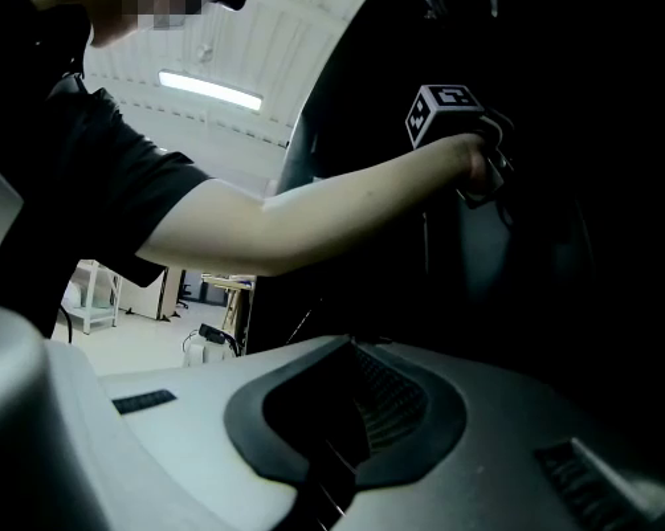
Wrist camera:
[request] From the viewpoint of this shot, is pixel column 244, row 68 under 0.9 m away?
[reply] no
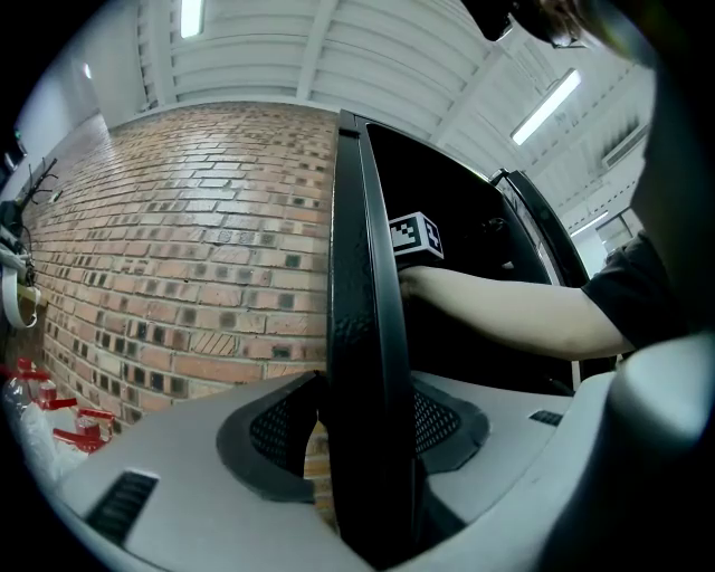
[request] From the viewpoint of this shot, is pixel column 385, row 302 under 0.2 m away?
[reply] yes
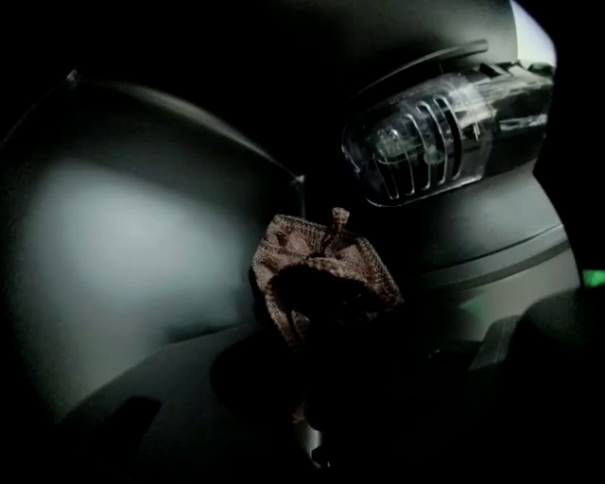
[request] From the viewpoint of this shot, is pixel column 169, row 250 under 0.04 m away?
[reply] no
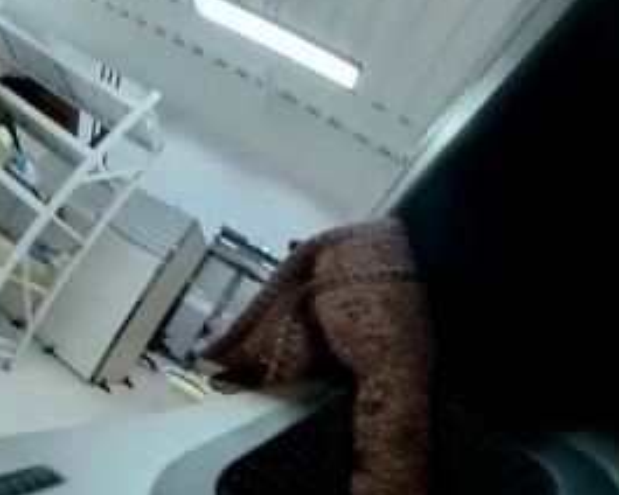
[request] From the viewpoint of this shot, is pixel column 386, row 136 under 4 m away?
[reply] yes
